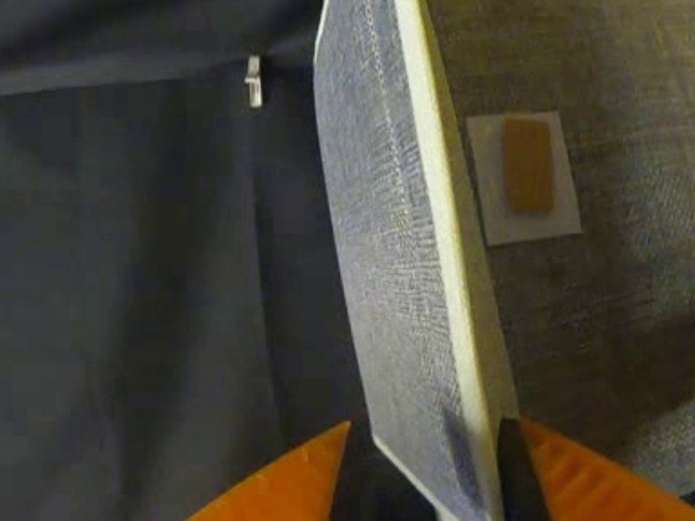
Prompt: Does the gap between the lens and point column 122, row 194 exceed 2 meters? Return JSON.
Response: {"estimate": false}

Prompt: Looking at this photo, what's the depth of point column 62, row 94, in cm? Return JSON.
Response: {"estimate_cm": 110.4}

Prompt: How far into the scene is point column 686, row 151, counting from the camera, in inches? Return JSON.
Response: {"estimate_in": 6.6}

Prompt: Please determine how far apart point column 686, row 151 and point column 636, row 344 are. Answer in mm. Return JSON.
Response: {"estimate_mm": 75}

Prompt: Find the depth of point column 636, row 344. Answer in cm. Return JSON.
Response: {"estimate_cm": 16.2}

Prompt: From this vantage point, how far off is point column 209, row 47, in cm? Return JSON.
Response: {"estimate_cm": 110.0}

